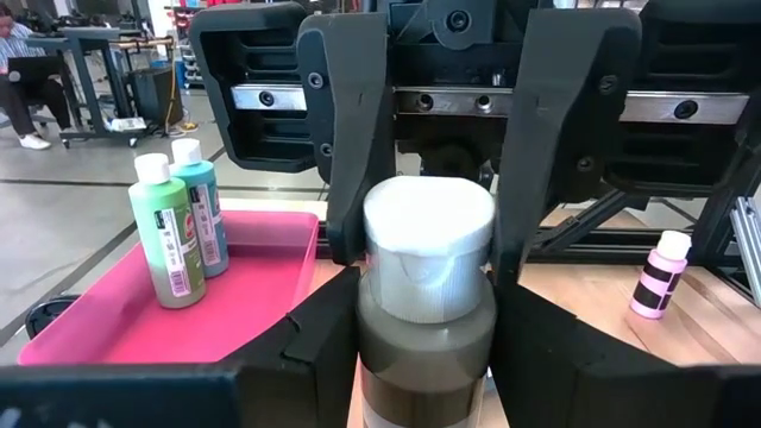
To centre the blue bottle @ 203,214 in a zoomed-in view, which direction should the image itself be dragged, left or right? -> right
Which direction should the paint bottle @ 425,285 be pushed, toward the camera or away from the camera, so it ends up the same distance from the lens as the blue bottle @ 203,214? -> away from the camera
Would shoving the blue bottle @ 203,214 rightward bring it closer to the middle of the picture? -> yes
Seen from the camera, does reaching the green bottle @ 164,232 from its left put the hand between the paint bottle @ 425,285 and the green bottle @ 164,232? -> no
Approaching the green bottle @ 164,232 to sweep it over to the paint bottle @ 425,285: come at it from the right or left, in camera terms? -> left
